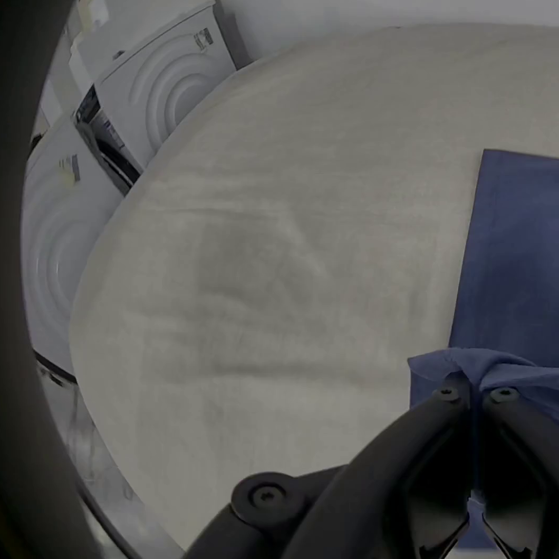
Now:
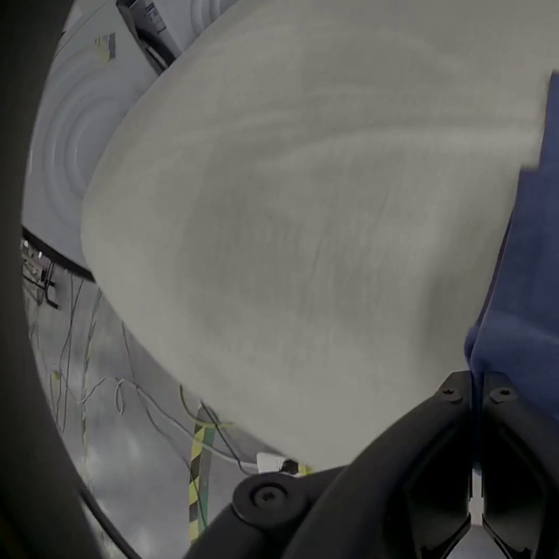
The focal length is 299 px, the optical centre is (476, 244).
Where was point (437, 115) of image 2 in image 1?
[285, 359]
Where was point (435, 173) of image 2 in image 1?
[282, 436]
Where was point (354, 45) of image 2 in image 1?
[237, 230]
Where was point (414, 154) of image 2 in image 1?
[266, 410]
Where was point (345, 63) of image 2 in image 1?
[226, 260]
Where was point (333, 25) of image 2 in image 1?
[230, 189]
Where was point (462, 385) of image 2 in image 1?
on the gripper
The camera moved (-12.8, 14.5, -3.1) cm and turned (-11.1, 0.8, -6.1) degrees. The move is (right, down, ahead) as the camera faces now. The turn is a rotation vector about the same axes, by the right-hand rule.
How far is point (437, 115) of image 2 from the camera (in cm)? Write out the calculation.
In image 1: (285, 359)
Lens distortion: too large to triangulate
Depth by eye ~ 23.6 cm
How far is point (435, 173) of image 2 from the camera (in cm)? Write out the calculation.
In image 1: (282, 436)
Lens distortion: too large to triangulate
Depth by eye ~ 21.2 cm
